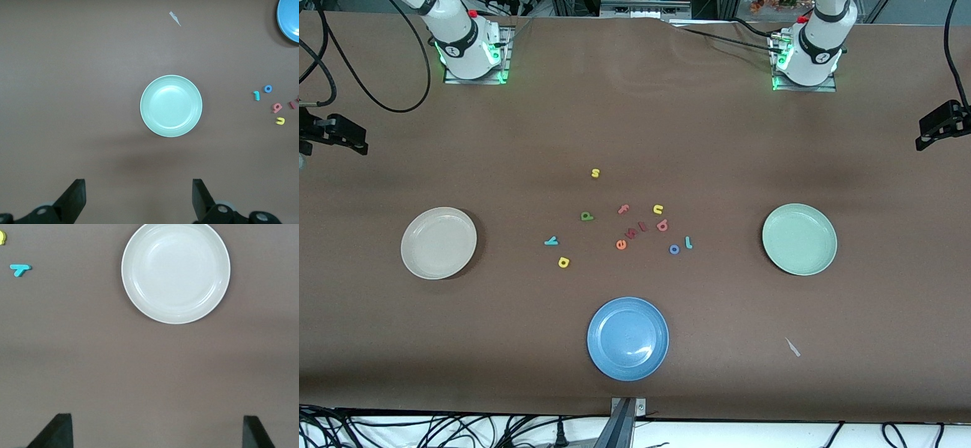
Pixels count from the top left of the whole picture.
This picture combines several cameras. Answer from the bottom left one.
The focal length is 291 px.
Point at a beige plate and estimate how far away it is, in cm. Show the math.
Position in the image: (175, 267)
Opposite edges: (121, 269), (230, 269)
Apparent size = 230 - 121 = 109 px
Actual size ~ 19.8 cm
Depth = focal length * actual size / apparent size = 291 * 19.8 / 109 = 52.9 cm
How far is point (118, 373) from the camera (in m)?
0.60
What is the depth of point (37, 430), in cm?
62.4
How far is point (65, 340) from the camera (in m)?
0.58
